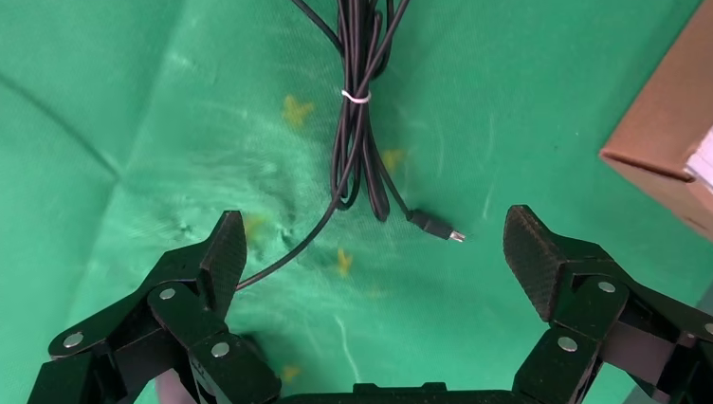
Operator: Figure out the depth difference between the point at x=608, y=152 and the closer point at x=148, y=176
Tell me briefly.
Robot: Depth difference is 0.073 meters.
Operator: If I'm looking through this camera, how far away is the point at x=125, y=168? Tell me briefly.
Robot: The point at x=125, y=168 sits about 0.165 meters away.
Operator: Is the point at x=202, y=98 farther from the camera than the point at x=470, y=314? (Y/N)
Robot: N.
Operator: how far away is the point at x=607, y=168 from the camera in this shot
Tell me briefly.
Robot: Somewhere near 0.255 meters.
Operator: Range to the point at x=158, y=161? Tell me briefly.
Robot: The depth is 0.168 meters.
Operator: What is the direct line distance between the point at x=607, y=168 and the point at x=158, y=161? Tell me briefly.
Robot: Close to 0.250 meters.
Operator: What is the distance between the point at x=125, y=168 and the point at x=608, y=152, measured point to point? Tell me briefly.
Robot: ~0.252 meters
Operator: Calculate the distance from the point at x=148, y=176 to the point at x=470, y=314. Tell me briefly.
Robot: It's about 0.202 meters.
